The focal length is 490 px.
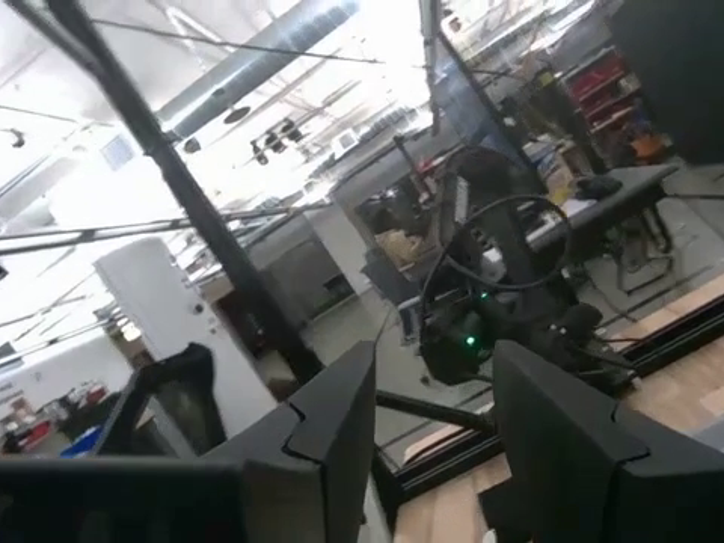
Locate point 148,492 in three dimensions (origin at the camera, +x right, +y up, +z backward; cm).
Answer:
(-1.6, -1.6, -3.6)

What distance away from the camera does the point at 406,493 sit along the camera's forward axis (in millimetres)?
786

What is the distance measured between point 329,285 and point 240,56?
80.62 inches

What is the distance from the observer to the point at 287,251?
4569 mm

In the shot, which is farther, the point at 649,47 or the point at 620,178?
the point at 649,47

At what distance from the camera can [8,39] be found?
2723 mm

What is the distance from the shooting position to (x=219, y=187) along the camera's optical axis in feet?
14.660

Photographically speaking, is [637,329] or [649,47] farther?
[649,47]

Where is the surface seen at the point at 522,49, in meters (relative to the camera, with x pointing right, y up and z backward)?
(1.373, 1.898, -4.097)

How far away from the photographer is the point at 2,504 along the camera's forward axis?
3.7cm

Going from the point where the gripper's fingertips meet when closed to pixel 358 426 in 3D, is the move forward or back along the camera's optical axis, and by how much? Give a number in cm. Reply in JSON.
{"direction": "back", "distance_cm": 3.1}

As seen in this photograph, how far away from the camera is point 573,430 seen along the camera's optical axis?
6.7 centimetres

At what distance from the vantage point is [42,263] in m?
4.308

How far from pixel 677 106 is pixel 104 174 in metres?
4.814

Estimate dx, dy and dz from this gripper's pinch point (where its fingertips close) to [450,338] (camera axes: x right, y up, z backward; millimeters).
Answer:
(81, -55, -426)

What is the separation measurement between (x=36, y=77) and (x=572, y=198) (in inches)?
126.12

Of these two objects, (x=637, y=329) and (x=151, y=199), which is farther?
(x=151, y=199)

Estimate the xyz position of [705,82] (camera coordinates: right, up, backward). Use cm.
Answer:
(274.0, 151.1, -373.9)

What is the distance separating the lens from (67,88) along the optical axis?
324.5cm

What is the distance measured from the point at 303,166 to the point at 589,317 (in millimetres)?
4117

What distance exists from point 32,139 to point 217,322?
2.113m

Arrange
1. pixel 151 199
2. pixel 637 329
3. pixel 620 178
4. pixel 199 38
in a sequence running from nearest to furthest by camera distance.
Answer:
pixel 637 329 < pixel 620 178 < pixel 199 38 < pixel 151 199

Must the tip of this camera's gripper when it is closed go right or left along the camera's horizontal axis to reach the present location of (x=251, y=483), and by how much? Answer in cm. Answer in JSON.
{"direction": "left", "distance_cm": 2.4}

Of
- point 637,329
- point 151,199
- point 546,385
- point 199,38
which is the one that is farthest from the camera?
point 151,199

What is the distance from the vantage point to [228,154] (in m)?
4.443

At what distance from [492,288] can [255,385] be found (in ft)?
14.660

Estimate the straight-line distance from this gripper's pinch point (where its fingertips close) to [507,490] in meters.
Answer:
0.642
